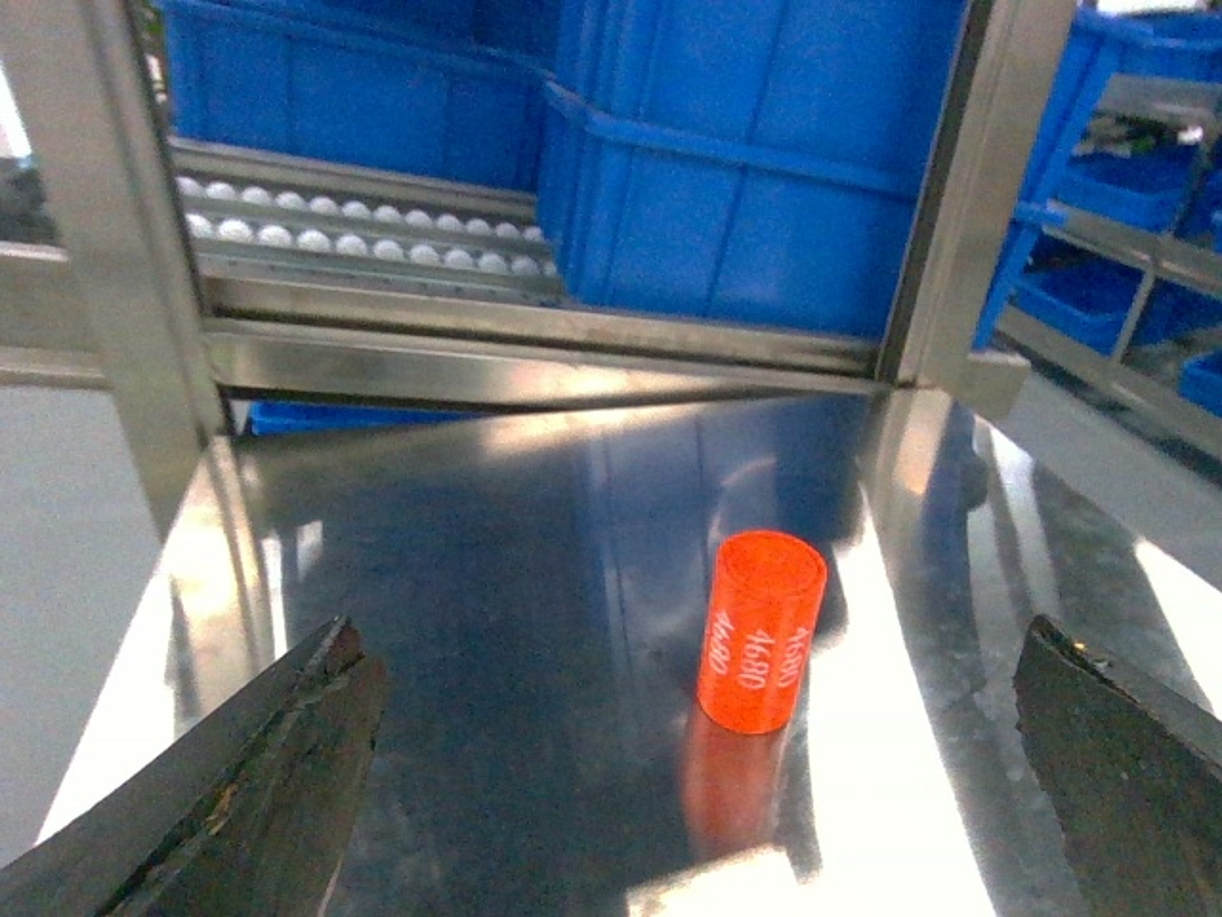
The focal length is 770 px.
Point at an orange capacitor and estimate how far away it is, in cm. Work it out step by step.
Pixel: (770, 577)
Opposite edges: (746, 733), (777, 531)
Span in pixels = sqrt((777 - 746)**2 + (733 - 531)**2) = 204 px
Actual span ~ 9.6 cm
Depth = focal length * actual span / span in pixels = 770 * 9.6 / 204 = 36.2 cm
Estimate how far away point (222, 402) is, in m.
0.578
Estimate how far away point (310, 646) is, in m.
0.092
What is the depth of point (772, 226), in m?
0.698
